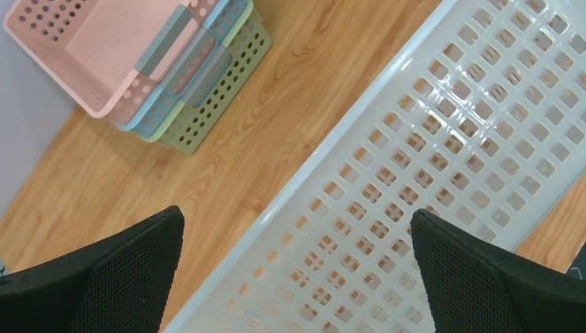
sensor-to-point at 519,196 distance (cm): 18.6
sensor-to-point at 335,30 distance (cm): 48.6
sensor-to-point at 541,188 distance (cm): 18.5
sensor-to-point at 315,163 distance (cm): 18.5
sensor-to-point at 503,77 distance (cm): 17.9
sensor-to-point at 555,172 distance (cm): 18.4
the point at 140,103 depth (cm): 40.7
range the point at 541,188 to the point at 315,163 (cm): 11.2
